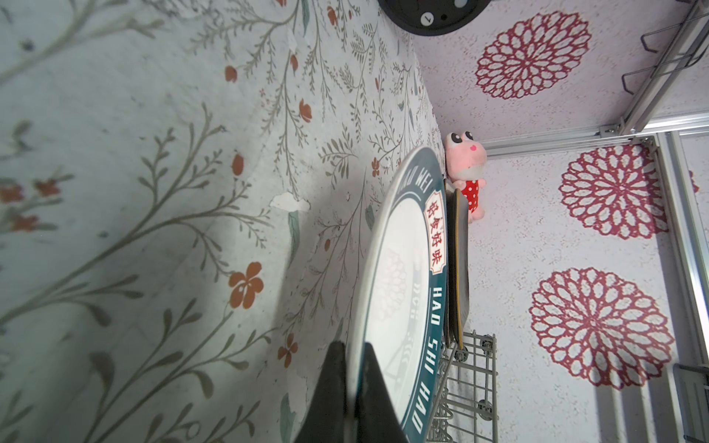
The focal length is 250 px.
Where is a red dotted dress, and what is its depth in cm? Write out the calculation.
Pixel: (471, 189)
Opposite edges: (470, 181), (470, 211)
Span in pixels = 211 - 181 = 30 px
True span: about 6.9 cm
Distance from the camera = focal length * true span / span in pixels = 250 * 6.9 / 30 = 57.5 cm
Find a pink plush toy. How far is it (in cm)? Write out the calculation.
Pixel: (466, 155)
Opposite edges: (463, 135), (472, 219)
Span in pixels = sqrt((472 - 463)^2 + (219 - 135)^2) = 84 px
True span: about 19.7 cm
Distance from the camera = focal length * true span / span in pixels = 250 * 19.7 / 84 = 58.6 cm
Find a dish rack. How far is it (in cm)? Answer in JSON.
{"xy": [463, 417], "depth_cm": 52.5}
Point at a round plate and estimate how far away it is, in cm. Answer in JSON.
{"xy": [397, 320], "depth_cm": 15.8}
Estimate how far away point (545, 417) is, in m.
0.491
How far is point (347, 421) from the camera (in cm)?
6.8
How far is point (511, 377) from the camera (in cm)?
53.1
